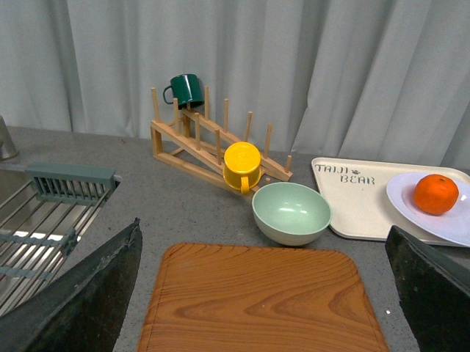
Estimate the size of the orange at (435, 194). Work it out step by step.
Real size ≈ 7.8 cm
Edges: (429, 212), (442, 175)
Apparent size = √((442 − 429)² + (212 − 175)²) = 39 px
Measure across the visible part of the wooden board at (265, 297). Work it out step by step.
Real size ≈ 30.1 cm
Edges: (151, 297), (367, 297)
Apparent size = 367 − 151 = 216 px
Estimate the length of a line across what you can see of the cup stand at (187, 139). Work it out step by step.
Real size ≈ 21.4 cm
Edges: (151, 139), (241, 140)
Apparent size = √((241 − 151)² + (140 − 139)²) = 90 px
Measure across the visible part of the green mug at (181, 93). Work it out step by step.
Real size ≈ 6.8 cm
Edges: (177, 76), (185, 105)
Apparent size = √((185 − 177)² + (105 − 76)²) = 30 px
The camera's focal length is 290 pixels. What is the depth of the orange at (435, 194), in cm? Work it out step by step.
Distance from the camera = focal length × real size ÷ apparent size = 290 × 7.8 ÷ 39 = 58.0 cm
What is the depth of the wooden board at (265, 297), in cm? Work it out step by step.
Distance from the camera = focal length × real size ÷ apparent size = 290 × 30.1 ÷ 216 = 40.4 cm
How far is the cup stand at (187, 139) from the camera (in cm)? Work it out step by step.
Distance from the camera = focal length × real size ÷ apparent size = 290 × 21.4 ÷ 90 = 69.0 cm
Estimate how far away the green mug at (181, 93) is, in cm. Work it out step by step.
Distance from the camera = focal length × real size ÷ apparent size = 290 × 6.8 ÷ 30 = 65.7 cm
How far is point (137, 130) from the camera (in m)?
0.799
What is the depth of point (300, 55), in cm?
65.5
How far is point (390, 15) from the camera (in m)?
0.581
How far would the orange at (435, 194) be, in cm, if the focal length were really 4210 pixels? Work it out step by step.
Distance from the camera = focal length × real size ÷ apparent size = 4210 × 7.8 ÷ 39 = 842.0 cm
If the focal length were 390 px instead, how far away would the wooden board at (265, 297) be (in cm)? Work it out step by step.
Distance from the camera = focal length × real size ÷ apparent size = 390 × 30.1 ÷ 216 = 54.3 cm
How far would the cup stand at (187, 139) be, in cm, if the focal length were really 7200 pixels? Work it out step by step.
Distance from the camera = focal length × real size ÷ apparent size = 7200 × 21.4 ÷ 90 = 1712.0 cm
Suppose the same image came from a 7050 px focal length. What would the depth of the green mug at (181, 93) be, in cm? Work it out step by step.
Distance from the camera = focal length × real size ÷ apparent size = 7050 × 6.8 ÷ 30 = 1598.0 cm
